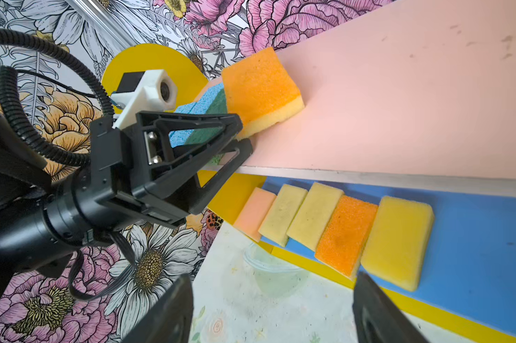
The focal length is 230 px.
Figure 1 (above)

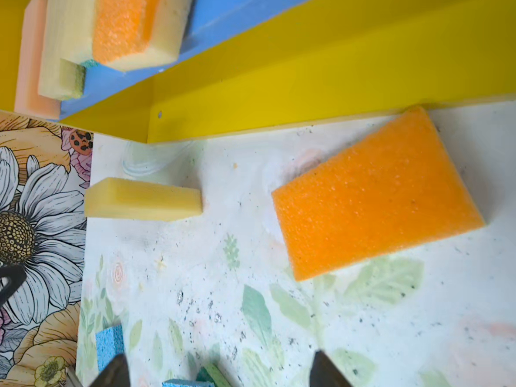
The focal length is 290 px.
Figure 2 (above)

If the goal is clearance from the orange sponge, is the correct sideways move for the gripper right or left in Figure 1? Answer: left
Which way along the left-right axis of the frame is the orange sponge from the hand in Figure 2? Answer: right
